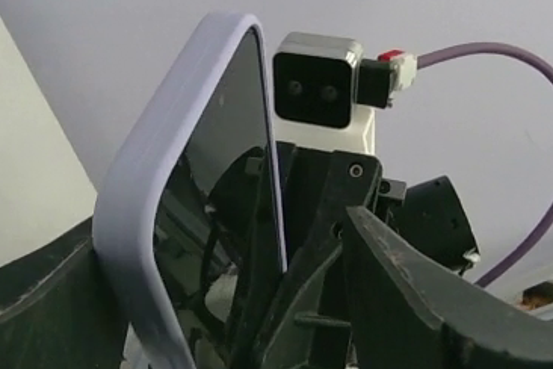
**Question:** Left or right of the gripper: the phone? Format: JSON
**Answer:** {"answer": "left"}

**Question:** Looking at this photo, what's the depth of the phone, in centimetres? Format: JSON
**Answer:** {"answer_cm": 12.4}

